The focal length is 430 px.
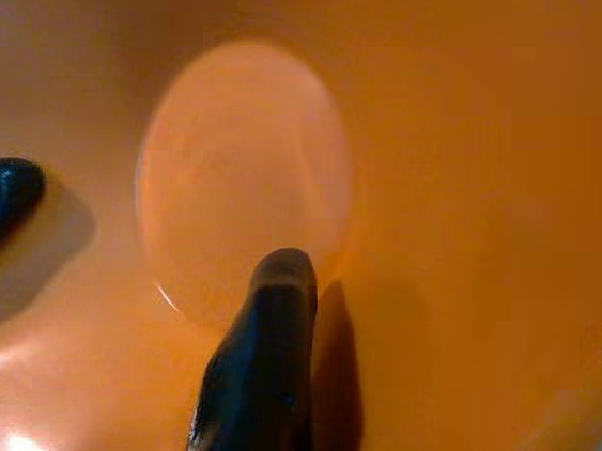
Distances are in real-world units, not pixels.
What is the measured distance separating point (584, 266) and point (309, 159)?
0.245 feet

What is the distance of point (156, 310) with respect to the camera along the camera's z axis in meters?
0.151

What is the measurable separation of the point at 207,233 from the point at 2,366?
0.261 ft

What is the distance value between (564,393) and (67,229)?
15.9 centimetres

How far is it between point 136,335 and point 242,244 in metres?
0.050

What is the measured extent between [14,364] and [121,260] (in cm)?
4.7

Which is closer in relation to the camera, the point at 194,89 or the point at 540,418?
the point at 540,418

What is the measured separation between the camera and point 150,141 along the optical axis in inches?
6.19

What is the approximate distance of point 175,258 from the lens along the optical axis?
150 millimetres

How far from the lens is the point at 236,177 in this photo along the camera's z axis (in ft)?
0.456

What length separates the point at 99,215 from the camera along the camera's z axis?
159 mm

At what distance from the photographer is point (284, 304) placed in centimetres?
7.1

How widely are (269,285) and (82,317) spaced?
105 mm

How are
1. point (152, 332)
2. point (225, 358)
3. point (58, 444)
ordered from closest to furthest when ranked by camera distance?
1. point (225, 358)
2. point (58, 444)
3. point (152, 332)

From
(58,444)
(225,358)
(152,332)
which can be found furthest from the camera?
(152,332)

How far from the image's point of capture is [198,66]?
14.6 cm

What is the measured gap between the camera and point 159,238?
0.505ft

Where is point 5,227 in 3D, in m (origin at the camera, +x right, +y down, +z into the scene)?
(-0.105, 0.001, 0.153)

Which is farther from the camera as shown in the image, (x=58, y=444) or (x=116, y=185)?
(x=116, y=185)

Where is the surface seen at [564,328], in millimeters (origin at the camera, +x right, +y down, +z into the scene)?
(45, 18, 73)

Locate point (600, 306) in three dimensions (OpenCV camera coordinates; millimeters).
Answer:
(49, 13, 69)

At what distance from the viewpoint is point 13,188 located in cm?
15.2

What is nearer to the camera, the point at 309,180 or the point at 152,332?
the point at 309,180
